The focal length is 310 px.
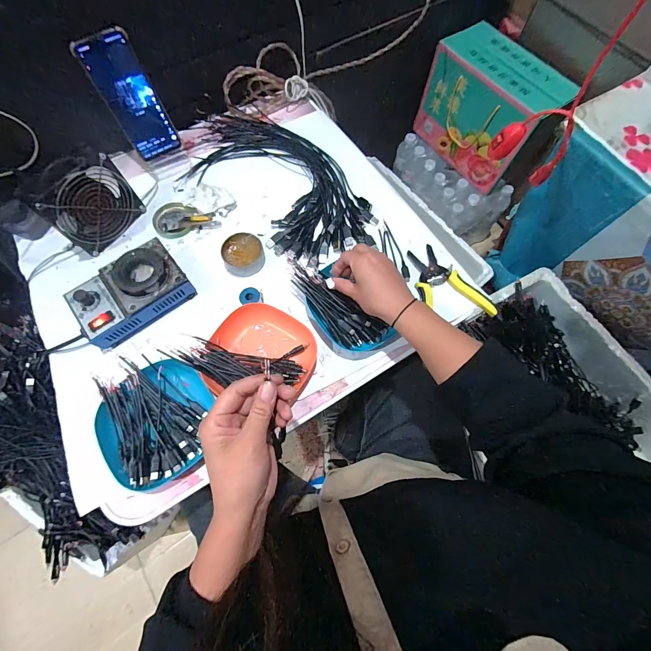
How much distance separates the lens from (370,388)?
56.5cm

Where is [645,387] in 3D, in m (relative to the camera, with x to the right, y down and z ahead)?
(0.672, 0.131, 0.661)

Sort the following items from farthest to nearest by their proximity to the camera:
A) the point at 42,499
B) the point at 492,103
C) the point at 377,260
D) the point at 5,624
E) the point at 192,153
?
the point at 5,624, the point at 492,103, the point at 42,499, the point at 192,153, the point at 377,260

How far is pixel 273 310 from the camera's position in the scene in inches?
17.91

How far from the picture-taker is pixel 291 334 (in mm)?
451

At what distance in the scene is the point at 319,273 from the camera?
0.46 m

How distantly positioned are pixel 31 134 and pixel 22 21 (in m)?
0.14

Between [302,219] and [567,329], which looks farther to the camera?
[567,329]

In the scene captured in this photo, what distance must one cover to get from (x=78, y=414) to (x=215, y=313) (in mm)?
221

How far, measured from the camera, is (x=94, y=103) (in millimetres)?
515

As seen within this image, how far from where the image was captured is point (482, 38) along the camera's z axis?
77.3 centimetres

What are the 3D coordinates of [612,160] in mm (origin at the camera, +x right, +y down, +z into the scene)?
(494, -285, 543)

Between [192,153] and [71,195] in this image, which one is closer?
[71,195]

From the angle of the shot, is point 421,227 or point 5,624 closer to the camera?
point 421,227

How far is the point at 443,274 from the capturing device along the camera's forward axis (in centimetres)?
49.2

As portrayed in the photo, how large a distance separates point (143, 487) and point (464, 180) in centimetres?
103.2

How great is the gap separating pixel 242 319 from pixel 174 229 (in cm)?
21.7

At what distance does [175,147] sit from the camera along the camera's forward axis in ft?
1.84

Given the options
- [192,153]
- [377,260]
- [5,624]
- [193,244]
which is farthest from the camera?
[5,624]

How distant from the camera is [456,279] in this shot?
1.579 feet

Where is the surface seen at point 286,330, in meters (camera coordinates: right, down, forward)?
(-0.056, 0.007, 0.453)

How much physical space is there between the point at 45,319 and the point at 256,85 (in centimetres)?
54.5

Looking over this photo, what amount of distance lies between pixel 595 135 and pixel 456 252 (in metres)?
0.33
